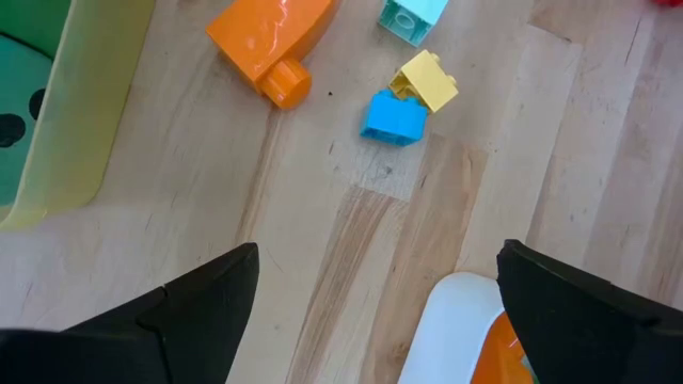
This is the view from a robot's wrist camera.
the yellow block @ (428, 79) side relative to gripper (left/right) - Right.
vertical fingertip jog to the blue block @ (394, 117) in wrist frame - Up: 3.0cm.
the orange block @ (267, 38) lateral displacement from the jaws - Left: 5.2cm.
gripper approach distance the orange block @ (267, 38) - 10.4cm.
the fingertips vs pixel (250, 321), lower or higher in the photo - Higher.
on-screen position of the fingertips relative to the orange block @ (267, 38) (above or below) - Below.
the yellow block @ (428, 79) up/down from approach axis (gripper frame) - Up: 5.0cm.
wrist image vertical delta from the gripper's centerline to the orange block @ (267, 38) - Up: 7.1cm.
